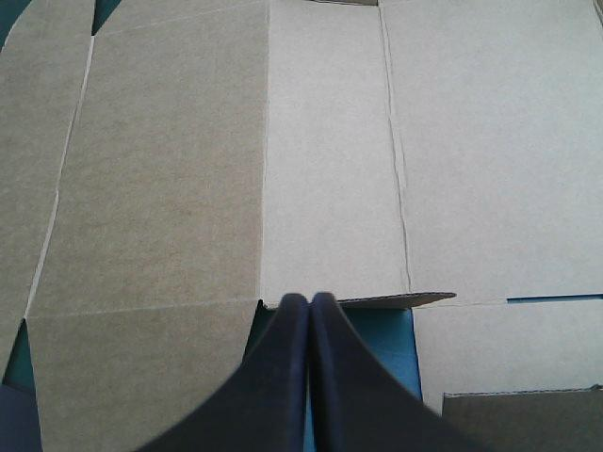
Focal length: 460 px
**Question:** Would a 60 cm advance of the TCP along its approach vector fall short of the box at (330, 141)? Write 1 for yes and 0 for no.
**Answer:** 0

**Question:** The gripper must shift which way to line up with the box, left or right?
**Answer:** The box is positioned to the gripper's right.

